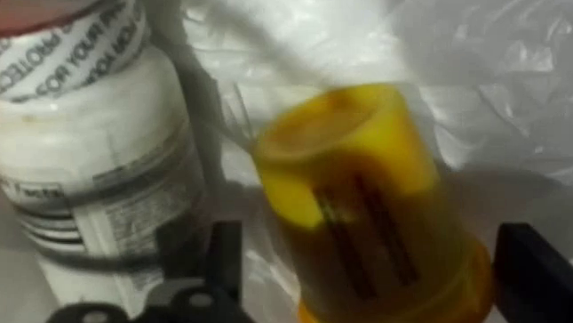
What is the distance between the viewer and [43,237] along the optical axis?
0.15 m

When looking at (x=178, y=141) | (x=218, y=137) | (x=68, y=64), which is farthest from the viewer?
(x=218, y=137)

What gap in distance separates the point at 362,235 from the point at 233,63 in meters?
0.06

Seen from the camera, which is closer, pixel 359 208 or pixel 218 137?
pixel 359 208

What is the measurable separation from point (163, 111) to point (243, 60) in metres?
0.03

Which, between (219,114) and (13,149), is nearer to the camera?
(13,149)

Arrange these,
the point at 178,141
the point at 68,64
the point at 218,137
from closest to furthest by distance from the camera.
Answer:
the point at 68,64
the point at 178,141
the point at 218,137

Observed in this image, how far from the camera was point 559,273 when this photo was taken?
13.6cm

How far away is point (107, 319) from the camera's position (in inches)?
4.36

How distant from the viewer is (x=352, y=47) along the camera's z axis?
0.16m

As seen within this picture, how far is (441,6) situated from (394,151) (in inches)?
1.48

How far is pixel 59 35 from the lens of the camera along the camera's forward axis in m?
0.13

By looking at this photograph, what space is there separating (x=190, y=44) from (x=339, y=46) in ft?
0.12

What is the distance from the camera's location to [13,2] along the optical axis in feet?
0.45

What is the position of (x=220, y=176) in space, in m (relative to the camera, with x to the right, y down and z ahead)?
(-0.018, 0.004, 0.181)

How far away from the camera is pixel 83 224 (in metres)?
0.15

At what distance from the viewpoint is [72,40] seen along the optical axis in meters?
0.13

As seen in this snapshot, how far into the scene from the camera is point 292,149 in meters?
0.14

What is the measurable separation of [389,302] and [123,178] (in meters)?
0.07

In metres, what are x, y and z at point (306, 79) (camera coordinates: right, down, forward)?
(0.005, -0.020, 0.163)

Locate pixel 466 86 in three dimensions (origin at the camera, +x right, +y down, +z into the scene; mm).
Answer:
(44, -18, 164)

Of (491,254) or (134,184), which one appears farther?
(491,254)
